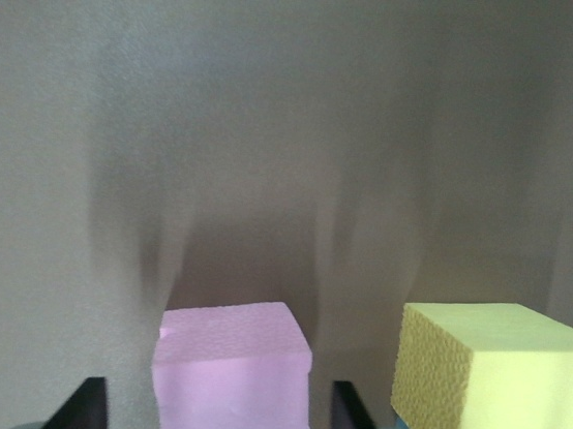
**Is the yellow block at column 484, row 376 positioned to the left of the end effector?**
No

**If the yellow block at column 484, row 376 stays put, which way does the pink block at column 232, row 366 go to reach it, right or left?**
Right

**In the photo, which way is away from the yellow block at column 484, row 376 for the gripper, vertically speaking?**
Down

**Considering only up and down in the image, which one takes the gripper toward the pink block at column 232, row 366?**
Up

